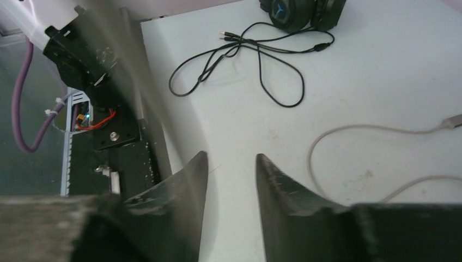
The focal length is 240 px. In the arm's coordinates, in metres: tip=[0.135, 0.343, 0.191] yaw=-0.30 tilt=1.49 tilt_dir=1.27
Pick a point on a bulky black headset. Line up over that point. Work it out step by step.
Bulky black headset: at (292, 13)
Spot straight below the gripper: (241, 227)
Error right in the picture ≈ 0.109 m
Error up in the picture ≈ 0.368 m
Picture right, in the arm's axes = (cos(yaw), sin(yaw)) = (cos(-0.30), sin(-0.30)) = (0.955, -0.296)
Picture up, in the arm's axes = (-sin(yaw), cos(yaw)) = (0.296, 0.955)
Move = error right * picture right + error up * picture up = 0.109 * (0.955, -0.296) + 0.368 * (0.296, 0.955) = (0.213, 0.319) m
Target = tip + move = (0.135, 0.343) + (0.213, 0.319) = (0.348, 0.662) m
Length of the move = sqrt(0.213^2 + 0.319^2) = 0.384 m
Lined up already (within 0.02 m)? 0.384 >= 0.02, so no
